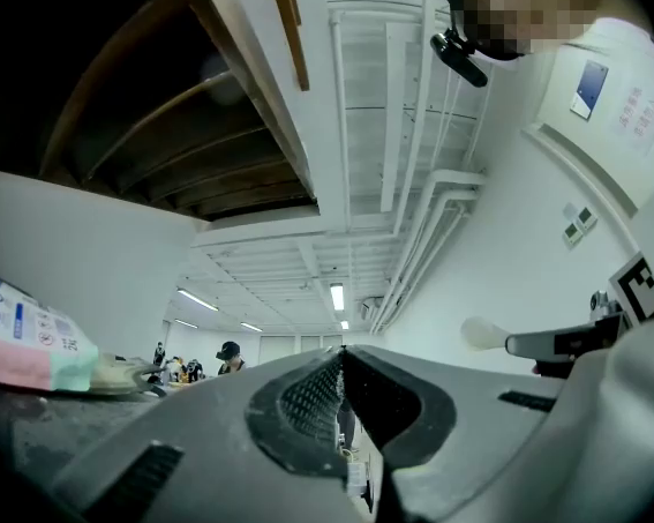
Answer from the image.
Prompt: What's the range from the camera to the spot at pixel (x=245, y=144) in meters?
Response: 0.76 m.

Prompt: How much farther into the scene does the spot at pixel (x=283, y=226) lie than the spot at pixel (x=355, y=155) in meters?
Response: 0.37 m.

Prompt: Has the spot at pixel (x=360, y=186) got more than 0.6 m of space between it and the camera? Yes or no?
Response: Yes.

Prompt: Checking: how far is the spot at pixel (x=435, y=239) from my camera right now in meters?
Response: 1.77 m.

Prompt: Please determine how far apart the spot at pixel (x=245, y=144) and the spot at pixel (x=435, y=239) are. In meters, please.
Response: 1.98 m.

Prompt: depth check: the spot at pixel (x=431, y=306) vs the spot at pixel (x=219, y=293), which is farther
Response: The spot at pixel (x=219, y=293).

Prompt: Tell me the distance between the spot at pixel (x=219, y=293) and the spot at pixel (x=431, y=306). In meters, please.
Response: 4.22 m.

